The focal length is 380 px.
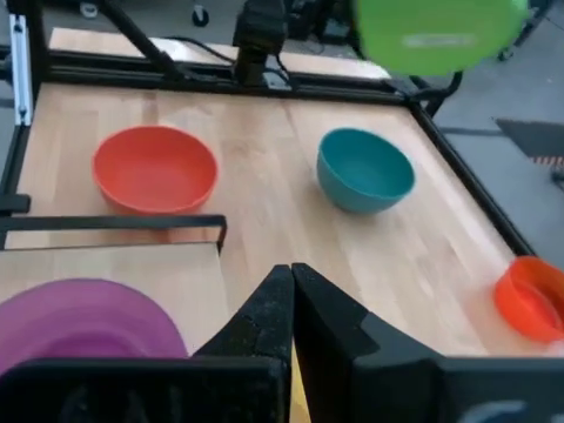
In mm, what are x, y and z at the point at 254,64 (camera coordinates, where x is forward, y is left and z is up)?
(681, 50, 264)

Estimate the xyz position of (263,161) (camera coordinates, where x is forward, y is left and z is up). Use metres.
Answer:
(0.612, 0.030, 0.080)

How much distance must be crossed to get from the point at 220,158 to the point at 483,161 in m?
2.338

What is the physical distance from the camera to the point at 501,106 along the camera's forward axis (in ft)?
10.109

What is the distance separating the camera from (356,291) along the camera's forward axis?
1.627 ft

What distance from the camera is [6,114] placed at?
1622 millimetres

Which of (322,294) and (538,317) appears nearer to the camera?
(322,294)

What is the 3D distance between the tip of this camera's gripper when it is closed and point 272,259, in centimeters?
38.5

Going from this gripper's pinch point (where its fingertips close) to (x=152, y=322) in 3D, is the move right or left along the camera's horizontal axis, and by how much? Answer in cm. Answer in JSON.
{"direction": "left", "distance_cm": 7.7}

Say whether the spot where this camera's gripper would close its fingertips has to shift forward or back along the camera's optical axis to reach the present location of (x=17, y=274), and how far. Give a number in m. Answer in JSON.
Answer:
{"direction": "forward", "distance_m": 0.129}

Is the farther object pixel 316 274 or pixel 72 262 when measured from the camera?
pixel 72 262

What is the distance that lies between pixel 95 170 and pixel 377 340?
1.397 feet

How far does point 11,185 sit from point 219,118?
33.4 centimetres

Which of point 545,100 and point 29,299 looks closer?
point 29,299

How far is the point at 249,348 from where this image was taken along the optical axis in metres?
0.060

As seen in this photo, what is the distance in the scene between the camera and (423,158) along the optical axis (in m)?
0.742

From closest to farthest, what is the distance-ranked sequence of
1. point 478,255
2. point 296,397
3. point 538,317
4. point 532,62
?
1. point 296,397
2. point 538,317
3. point 478,255
4. point 532,62

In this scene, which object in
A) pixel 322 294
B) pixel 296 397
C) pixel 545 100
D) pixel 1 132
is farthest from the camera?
pixel 545 100

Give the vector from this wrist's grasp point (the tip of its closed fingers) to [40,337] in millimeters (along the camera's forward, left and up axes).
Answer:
(98, 141, -54)

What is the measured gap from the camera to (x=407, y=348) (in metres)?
0.062

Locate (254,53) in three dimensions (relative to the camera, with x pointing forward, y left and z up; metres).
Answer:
(0.667, 0.049, 0.277)

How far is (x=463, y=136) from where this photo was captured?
2.629 metres

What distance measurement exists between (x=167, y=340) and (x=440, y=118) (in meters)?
2.842

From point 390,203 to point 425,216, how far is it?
4.70 inches

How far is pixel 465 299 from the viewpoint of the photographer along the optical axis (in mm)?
540

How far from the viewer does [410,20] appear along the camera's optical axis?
26.0 cm

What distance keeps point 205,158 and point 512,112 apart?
10.693 ft
